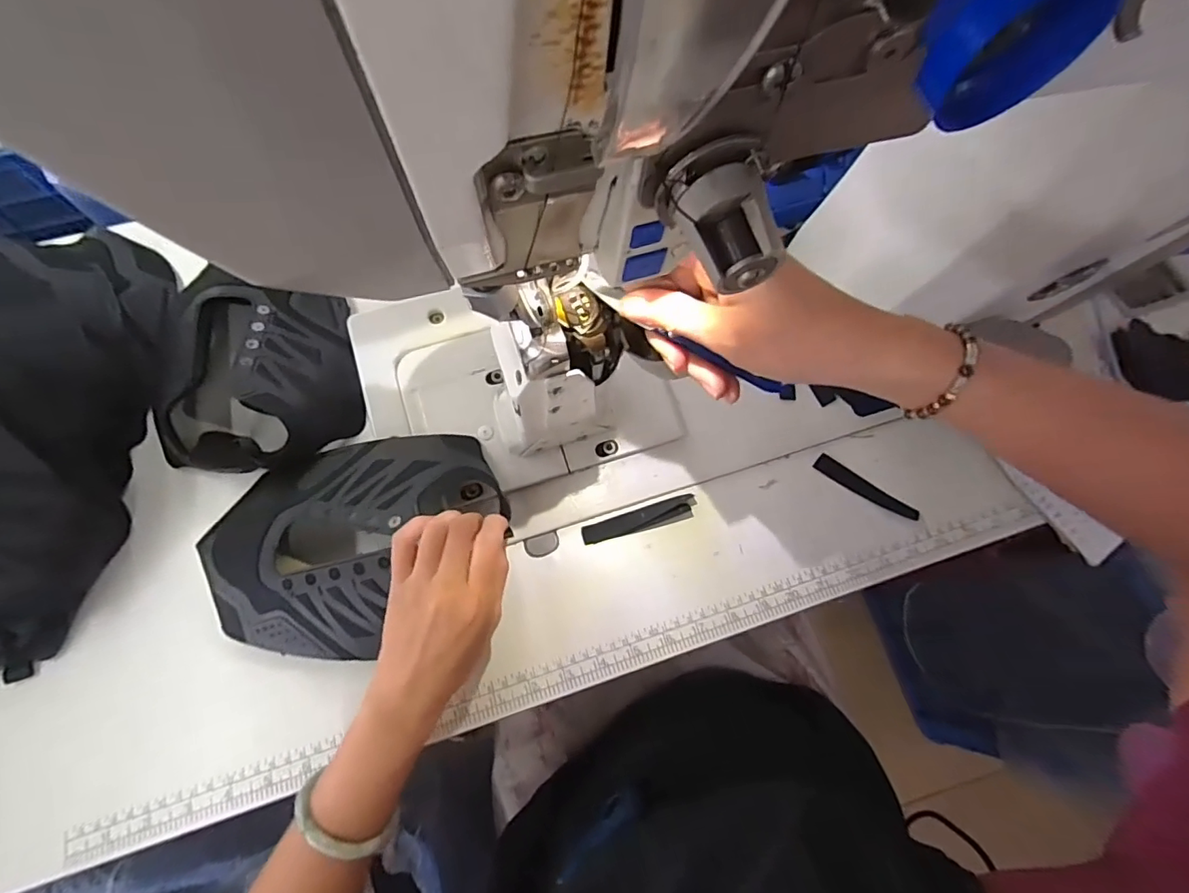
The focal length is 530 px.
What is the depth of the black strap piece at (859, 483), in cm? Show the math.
Edges: (816, 459), (915, 520)
Physical span ~ 9.5 cm
Span in the image = sqrt((915 - 816)**2 + (520 - 459)**2) = 116 px
Distance from the camera = focal length * physical span / span in the image = 530 * 9.5 / 116 = 43.4 cm
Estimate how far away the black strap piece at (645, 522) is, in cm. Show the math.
Edges: (582, 539), (696, 502)
Physical span ~ 9.5 cm
Span in the image = sqrt((696 - 582)**2 + (539 - 502)**2) = 120 px
Distance from the camera = focal length * physical span / span in the image = 530 * 9.5 / 120 = 42.0 cm
